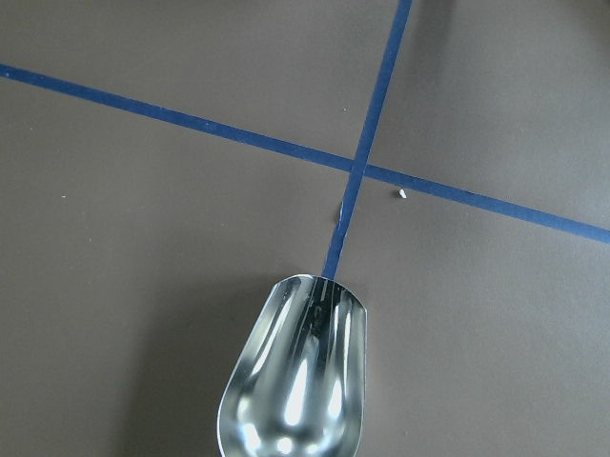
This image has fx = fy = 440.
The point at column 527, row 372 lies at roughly 13.2 in from the camera.
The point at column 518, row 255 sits 13.3 in from the camera.
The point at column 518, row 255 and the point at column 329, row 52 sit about 8.5 in from each other.
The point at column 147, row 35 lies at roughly 13.7 in from the camera.
